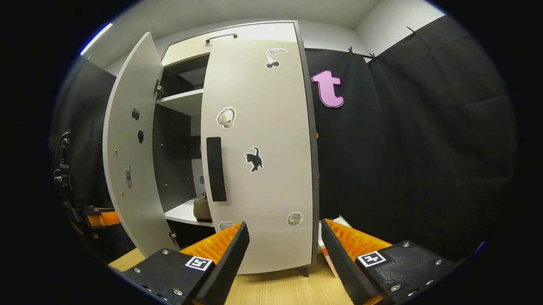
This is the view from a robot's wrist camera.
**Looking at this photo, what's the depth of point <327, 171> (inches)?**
Somewhere near 33.9in.

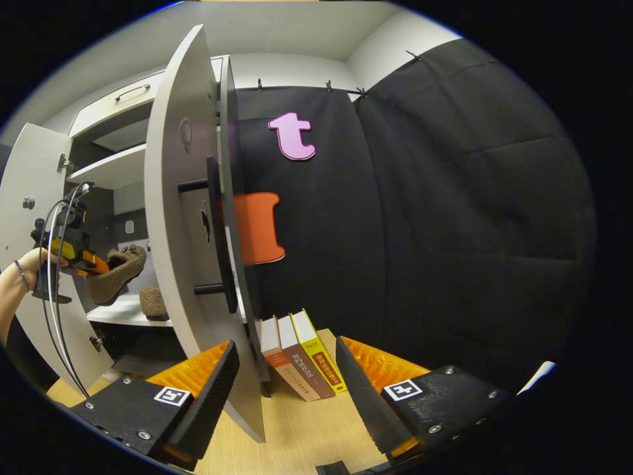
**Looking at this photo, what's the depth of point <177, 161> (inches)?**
Somewhere near 5.8in.

